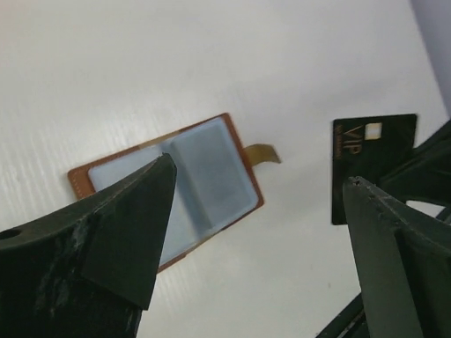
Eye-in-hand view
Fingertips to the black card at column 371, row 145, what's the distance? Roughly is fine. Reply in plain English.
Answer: I estimate 10 centimetres.
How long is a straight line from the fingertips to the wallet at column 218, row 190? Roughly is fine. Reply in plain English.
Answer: Close to 18 centimetres.
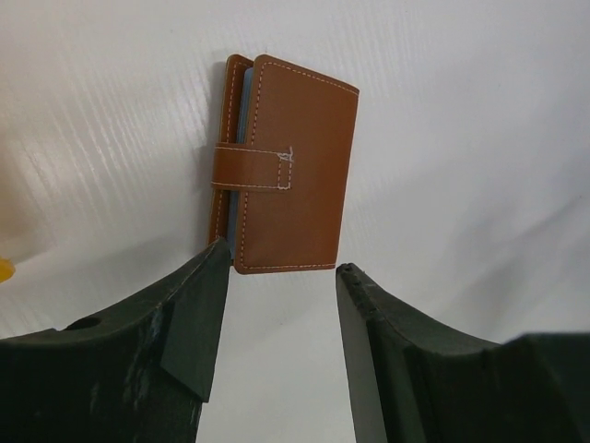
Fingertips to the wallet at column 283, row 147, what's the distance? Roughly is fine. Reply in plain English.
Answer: I estimate 6 centimetres.
